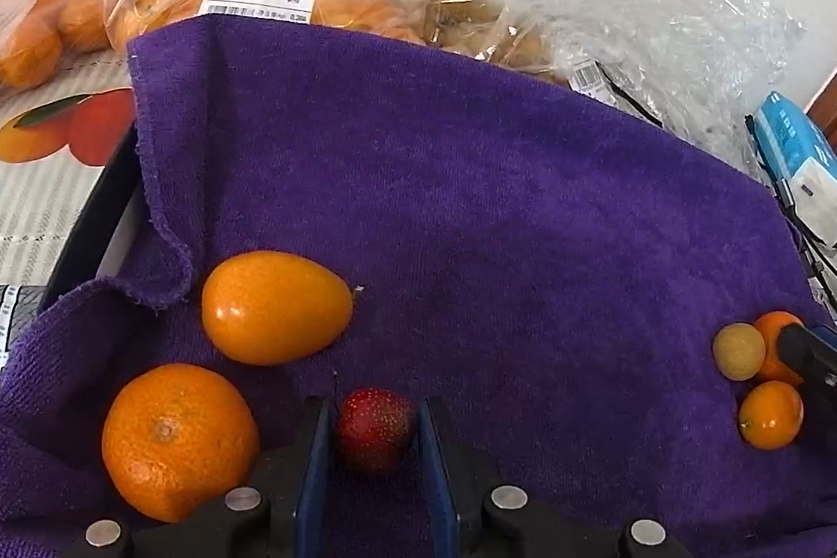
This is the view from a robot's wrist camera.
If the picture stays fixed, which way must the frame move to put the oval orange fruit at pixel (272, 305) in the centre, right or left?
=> left
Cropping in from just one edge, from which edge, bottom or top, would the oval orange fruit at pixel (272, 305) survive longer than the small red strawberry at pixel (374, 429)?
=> bottom
